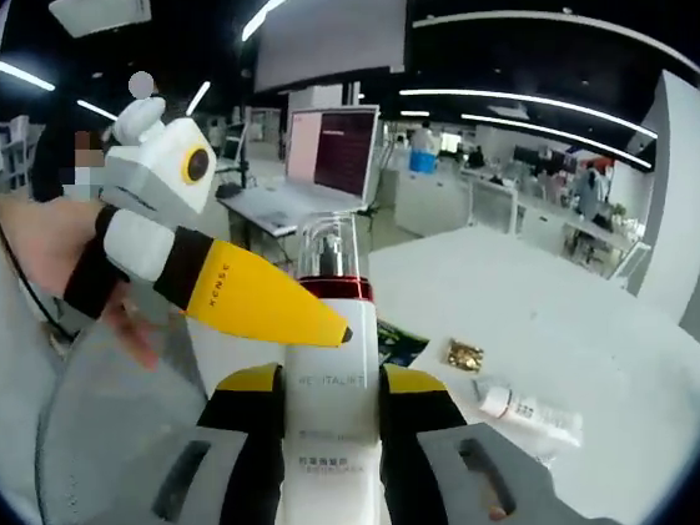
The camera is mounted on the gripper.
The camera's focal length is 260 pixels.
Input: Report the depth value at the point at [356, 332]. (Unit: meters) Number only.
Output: 0.10
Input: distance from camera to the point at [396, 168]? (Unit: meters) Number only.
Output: 3.15
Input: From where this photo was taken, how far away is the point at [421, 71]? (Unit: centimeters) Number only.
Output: 382
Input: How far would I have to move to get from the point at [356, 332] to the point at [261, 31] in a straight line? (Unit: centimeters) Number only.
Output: 105
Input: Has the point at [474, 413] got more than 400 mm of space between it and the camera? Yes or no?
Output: No
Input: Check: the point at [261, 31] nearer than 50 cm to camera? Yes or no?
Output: No
